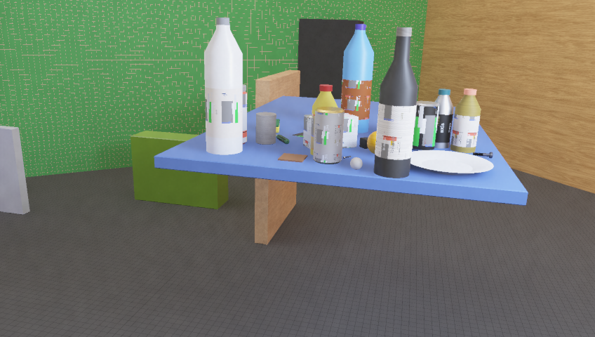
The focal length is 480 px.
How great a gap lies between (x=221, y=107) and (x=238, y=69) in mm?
95

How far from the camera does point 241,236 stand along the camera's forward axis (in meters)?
2.556

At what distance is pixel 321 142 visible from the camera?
42.04 inches

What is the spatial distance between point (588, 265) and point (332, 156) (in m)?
1.934

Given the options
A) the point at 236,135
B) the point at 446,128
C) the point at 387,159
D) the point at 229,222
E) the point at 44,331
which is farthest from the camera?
the point at 229,222

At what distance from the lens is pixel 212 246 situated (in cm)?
243.8

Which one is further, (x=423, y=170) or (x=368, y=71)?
(x=368, y=71)

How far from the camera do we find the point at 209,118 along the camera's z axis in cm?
112.2

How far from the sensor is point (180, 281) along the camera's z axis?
6.847 ft

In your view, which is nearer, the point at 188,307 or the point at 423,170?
the point at 423,170

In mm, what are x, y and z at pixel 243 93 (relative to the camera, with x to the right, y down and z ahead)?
(-136, -187, 1199)

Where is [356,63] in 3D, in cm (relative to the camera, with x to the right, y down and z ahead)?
(16.8, -30.1, 137.0)

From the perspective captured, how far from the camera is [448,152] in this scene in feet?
3.813

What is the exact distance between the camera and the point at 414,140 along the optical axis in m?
1.227

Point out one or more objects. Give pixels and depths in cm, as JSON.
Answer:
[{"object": "tile", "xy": [292, 157], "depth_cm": 111.6}, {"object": "bottle", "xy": [223, 92], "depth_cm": 109.4}, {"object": "cylinder", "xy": [266, 128], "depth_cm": 123.4}]

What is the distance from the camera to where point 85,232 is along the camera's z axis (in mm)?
2546

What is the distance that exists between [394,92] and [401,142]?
10.4 cm

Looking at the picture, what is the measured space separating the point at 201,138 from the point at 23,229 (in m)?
1.793
